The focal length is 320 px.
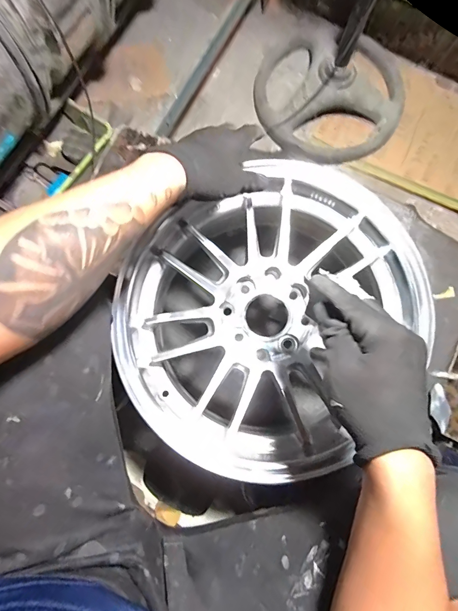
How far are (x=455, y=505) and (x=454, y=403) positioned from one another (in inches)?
15.56

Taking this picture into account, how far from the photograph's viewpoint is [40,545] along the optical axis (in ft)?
1.046

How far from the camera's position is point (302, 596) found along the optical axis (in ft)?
0.957

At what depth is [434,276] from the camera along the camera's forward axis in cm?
62.3

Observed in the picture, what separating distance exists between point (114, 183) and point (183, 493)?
2.298 feet

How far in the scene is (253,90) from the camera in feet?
3.035

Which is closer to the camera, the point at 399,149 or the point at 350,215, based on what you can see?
the point at 350,215

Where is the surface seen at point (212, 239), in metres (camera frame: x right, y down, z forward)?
(-0.031, -0.125, 0.608)

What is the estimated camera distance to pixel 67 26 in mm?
633

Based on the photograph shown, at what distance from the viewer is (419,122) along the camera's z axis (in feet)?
2.968

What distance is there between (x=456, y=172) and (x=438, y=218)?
0.463ft

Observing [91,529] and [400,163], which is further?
[400,163]

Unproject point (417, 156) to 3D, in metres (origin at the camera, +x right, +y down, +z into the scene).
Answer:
(0.520, -0.412, 0.892)

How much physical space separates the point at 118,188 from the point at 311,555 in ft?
1.259

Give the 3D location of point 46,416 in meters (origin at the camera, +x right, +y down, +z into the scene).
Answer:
(-0.172, 0.105, 0.305)

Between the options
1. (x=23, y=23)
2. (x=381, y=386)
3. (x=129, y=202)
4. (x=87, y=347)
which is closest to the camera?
(x=381, y=386)

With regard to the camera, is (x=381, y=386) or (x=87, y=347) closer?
(x=381, y=386)

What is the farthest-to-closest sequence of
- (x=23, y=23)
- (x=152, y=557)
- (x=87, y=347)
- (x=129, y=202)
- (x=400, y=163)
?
(x=400, y=163)
(x=23, y=23)
(x=152, y=557)
(x=87, y=347)
(x=129, y=202)

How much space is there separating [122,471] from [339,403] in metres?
0.302

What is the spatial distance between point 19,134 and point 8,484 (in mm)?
647

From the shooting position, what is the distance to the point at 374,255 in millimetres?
445

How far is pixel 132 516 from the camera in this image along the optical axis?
397 millimetres

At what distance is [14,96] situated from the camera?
570 mm
